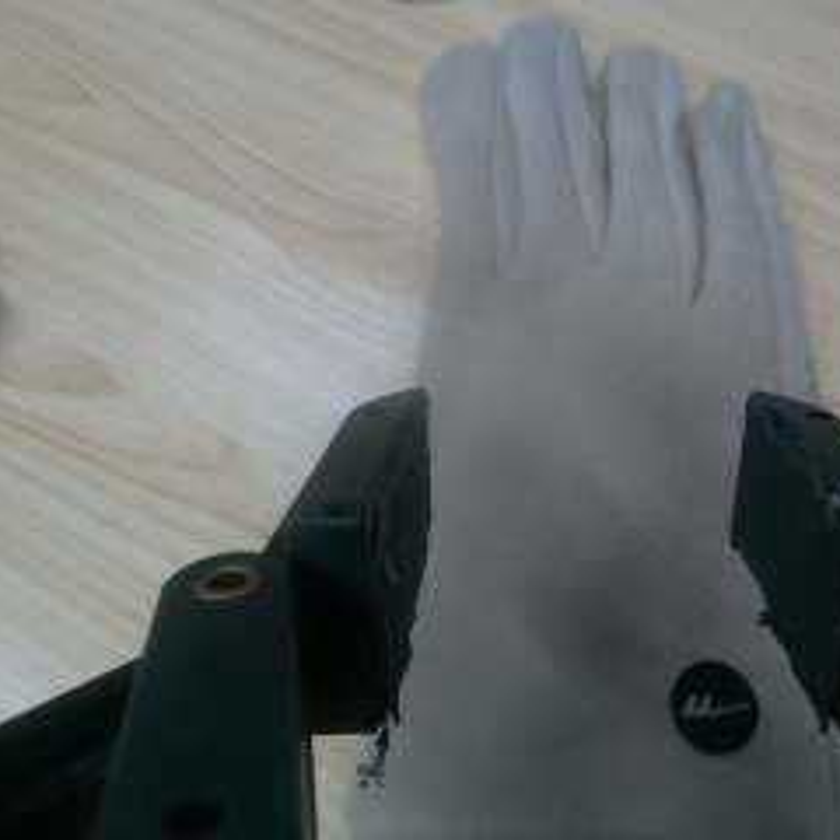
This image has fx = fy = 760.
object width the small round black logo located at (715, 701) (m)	0.014
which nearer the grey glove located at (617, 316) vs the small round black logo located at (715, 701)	small round black logo
